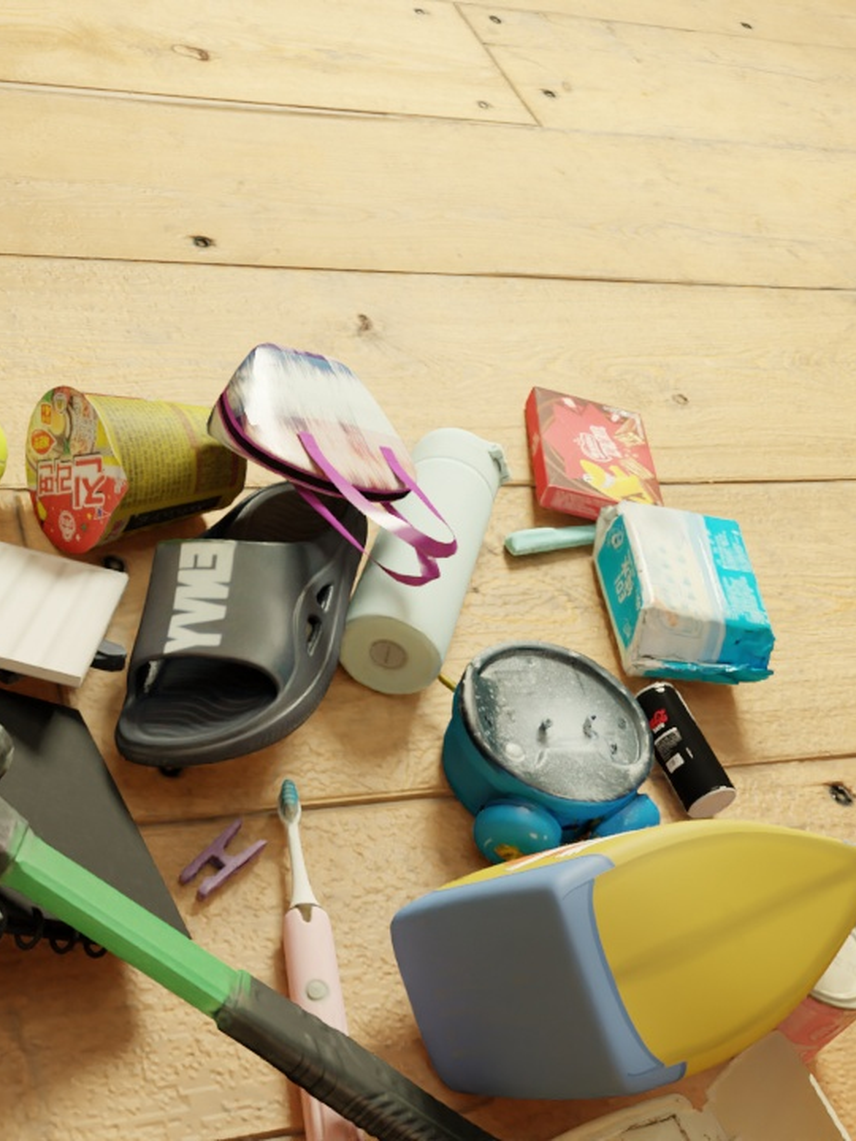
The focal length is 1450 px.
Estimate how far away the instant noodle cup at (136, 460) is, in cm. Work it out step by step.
Edge pixels: (24, 469), (245, 469)
True span ≈ 13.6 cm
Apparent span = 245 - 24 = 221 px
Distance = focal length × true span / apparent span = 1450 × 13.6 / 221 = 89.2 cm
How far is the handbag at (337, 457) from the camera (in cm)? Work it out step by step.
Edge pixels: (234, 372), (456, 547)
True span ≈ 16.4 cm
Apparent span = √((456 - 234)² + (547 - 372)²) = 283 px
Distance = focal length × true span / apparent span = 1450 × 16.4 / 283 = 84.0 cm
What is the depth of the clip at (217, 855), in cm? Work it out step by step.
Edge pixels: (196, 899), (265, 839)
True span ≈ 4.7 cm
Apparent span = √((265 - 196)² + (899 - 839)²) = 91 px
Distance = focal length × true span / apparent span = 1450 × 4.7 / 91 = 74.9 cm
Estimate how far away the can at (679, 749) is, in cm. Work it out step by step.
Edge pixels: (645, 687), (718, 814)
True span ≈ 8.8 cm
Apparent span = √((718 - 645)² + (814 - 687)²) = 146 px
Distance = focal length × true span / apparent span = 1450 × 8.8 / 146 = 87.4 cm
